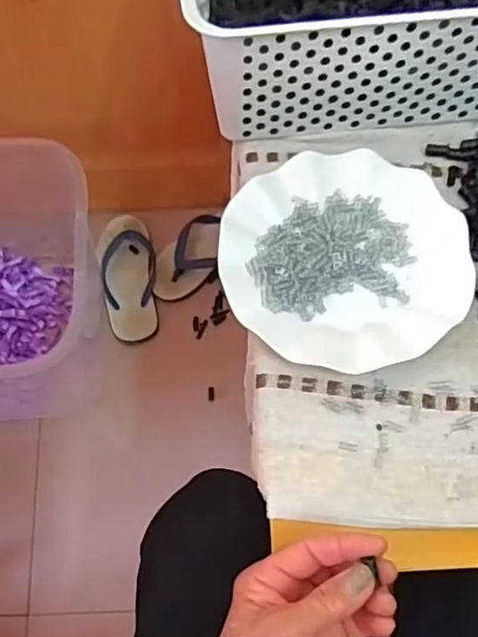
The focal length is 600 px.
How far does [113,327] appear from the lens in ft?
3.266

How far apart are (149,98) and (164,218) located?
233mm

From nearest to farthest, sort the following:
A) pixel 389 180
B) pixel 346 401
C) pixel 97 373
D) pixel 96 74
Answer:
1. pixel 346 401
2. pixel 389 180
3. pixel 96 74
4. pixel 97 373

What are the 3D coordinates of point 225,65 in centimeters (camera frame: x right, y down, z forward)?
(-1.0, -17.7, 47.3)

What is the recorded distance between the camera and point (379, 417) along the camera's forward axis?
42.6 centimetres

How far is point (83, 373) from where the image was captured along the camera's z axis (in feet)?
3.161

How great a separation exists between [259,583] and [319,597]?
0.124 ft

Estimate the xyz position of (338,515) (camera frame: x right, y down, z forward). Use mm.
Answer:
(68, 136, 396)

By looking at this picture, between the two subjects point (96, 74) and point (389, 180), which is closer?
point (389, 180)

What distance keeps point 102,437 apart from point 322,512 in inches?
24.63

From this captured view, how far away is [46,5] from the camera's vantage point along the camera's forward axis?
0.775 metres

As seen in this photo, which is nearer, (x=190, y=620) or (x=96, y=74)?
(x=190, y=620)

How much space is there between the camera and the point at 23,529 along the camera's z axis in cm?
86.5

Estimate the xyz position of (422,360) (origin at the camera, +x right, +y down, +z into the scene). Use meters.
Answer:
(0.136, 0.034, 0.449)

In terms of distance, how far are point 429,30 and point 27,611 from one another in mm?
833

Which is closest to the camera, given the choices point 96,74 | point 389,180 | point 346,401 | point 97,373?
point 346,401

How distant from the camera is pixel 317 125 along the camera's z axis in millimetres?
531

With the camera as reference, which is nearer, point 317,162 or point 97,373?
point 317,162

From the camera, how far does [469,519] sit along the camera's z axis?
39.6cm

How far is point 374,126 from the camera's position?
53.6cm

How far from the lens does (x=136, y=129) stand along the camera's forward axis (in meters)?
0.929

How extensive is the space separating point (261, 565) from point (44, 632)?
0.625m

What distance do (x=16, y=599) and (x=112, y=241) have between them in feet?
1.939
